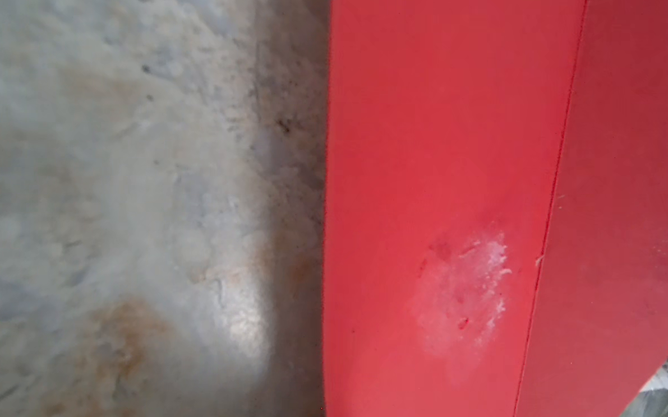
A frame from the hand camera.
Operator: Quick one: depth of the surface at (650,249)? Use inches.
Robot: 5.0
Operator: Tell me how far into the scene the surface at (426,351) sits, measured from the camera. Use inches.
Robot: 4.2
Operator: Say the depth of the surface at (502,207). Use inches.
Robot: 4.4
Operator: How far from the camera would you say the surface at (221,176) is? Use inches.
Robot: 2.6
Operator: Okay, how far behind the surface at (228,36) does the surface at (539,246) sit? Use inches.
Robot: 2.6
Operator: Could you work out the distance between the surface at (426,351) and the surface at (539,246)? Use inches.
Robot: 2.2
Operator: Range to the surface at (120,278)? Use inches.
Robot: 2.4
